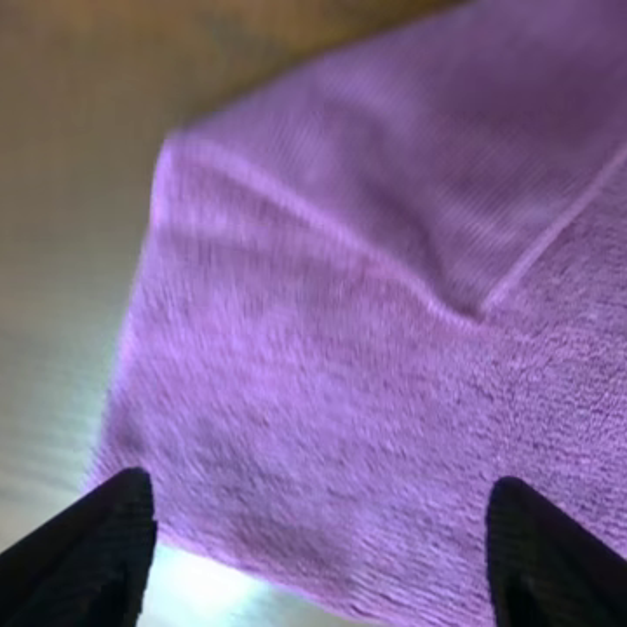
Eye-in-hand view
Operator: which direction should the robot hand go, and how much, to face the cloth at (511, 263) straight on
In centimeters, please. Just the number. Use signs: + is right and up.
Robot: (+6.8, +0.2)
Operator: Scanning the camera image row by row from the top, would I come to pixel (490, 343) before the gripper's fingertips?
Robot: yes
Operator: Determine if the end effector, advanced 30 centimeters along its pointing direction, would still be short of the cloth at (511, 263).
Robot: no
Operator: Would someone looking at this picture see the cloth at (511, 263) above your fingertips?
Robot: yes
